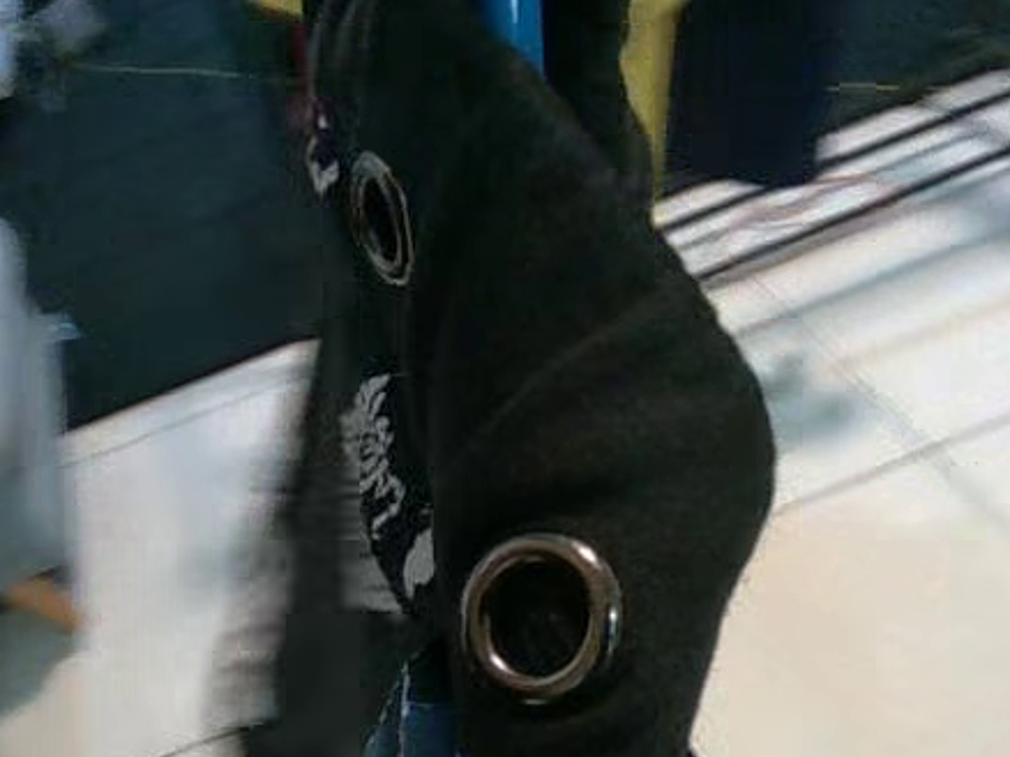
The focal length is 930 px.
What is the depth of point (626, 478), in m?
0.06
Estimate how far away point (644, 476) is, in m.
0.06
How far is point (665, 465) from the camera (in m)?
0.06
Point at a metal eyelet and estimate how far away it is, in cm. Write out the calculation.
Location: (538, 550)
Edges: (540, 534), (540, 702)
Size in pixels = 702 - 534 = 168 px
Real size ~ 1.2 cm
Depth = focal length * real size / size in pixels = 930 * 1.2 / 168 = 6.6 cm
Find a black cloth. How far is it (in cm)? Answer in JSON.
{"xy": [549, 377], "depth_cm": 6.8}
